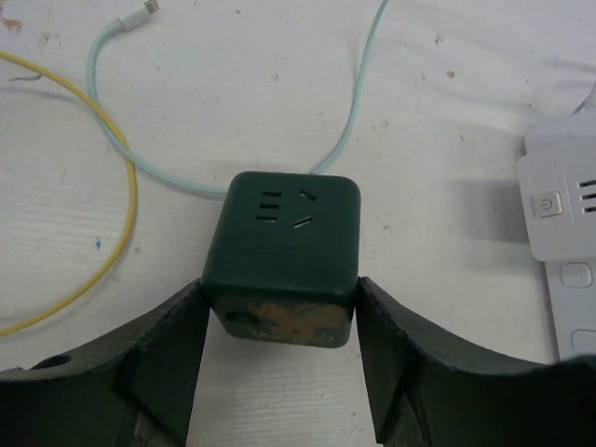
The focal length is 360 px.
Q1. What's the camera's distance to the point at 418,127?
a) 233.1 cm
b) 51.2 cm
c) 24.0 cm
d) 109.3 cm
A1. c)

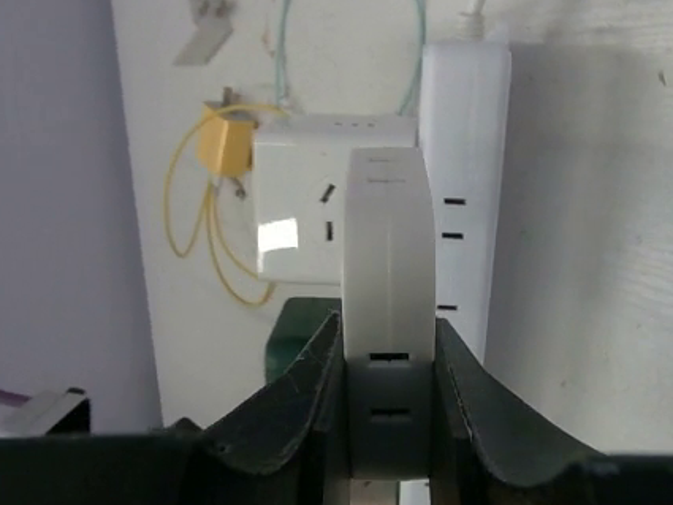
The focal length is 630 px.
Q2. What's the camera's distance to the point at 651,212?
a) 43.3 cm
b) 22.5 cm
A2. b)

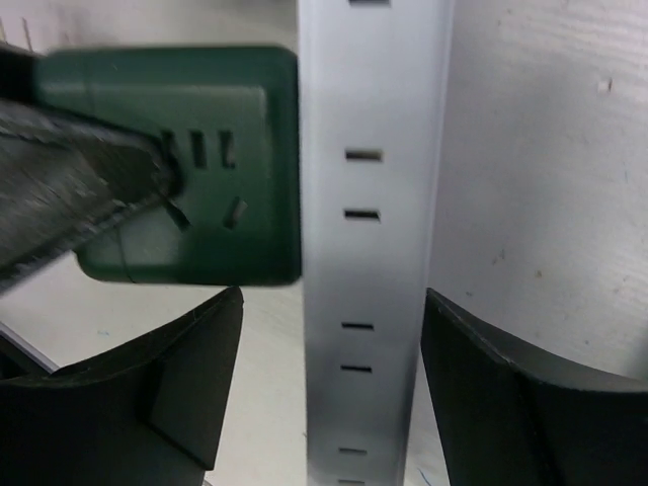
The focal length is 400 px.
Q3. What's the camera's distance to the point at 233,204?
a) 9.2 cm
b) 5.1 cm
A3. a)

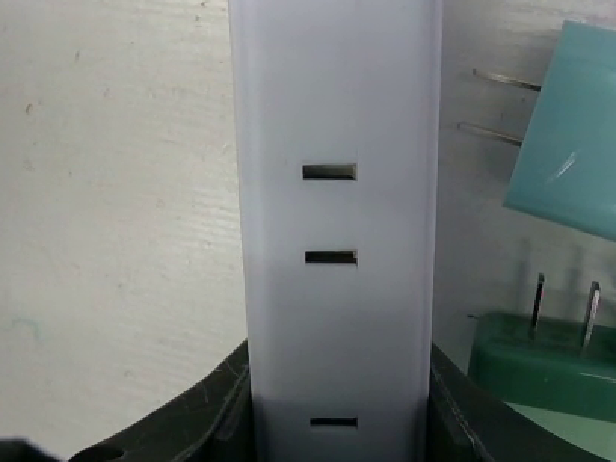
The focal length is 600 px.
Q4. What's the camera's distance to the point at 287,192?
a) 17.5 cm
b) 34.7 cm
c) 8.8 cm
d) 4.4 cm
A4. c)

